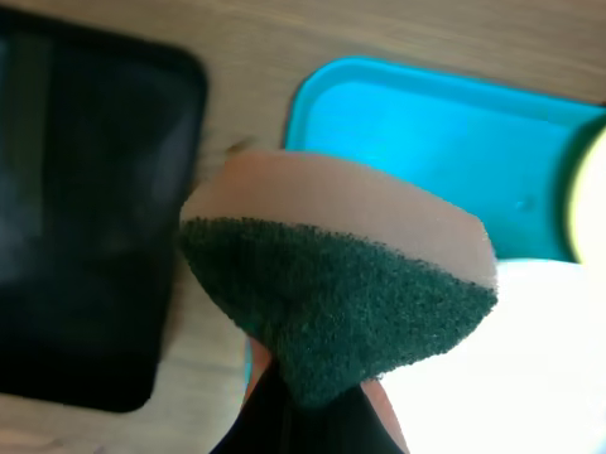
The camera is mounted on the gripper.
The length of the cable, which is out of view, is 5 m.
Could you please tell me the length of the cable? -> 5 m
From where the camera stands, is pixel (38, 225) or the sponge at (337, 296) closer? -> the sponge at (337, 296)
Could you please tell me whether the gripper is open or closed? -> Closed on an object
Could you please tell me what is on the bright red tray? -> There is no bright red tray in view; the brightly coloured tray-like object is blue.
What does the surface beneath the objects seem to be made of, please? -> It seems to be made of wood or a wood-look material.
